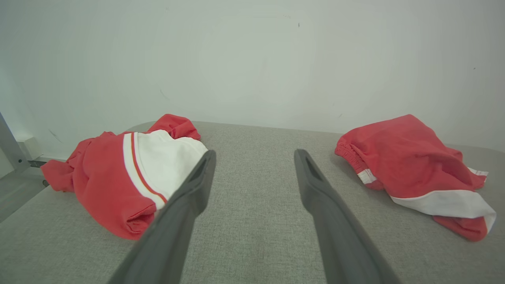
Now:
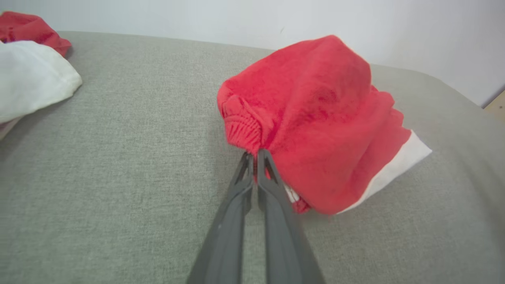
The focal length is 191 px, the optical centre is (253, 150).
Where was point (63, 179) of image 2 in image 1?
[213, 233]
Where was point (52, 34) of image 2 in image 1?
[194, 130]
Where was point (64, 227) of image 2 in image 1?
[217, 267]
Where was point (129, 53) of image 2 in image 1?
[236, 141]
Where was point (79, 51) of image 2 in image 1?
[204, 139]
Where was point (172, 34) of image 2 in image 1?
[252, 119]
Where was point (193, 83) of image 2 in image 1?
[284, 166]
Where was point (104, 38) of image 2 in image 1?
[216, 129]
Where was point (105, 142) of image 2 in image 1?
[235, 209]
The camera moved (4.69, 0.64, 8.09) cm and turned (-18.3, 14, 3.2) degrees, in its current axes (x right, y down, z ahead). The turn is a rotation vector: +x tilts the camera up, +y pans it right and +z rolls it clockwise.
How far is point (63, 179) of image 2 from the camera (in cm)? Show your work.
Same point in image 1: (213, 233)
Lens distortion: too large to triangulate
Depth by eye ≈ 13.5 cm
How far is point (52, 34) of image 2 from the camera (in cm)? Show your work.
Same point in image 1: (194, 130)
Lens distortion: too large to triangulate
Depth by eye ≈ 21.5 cm
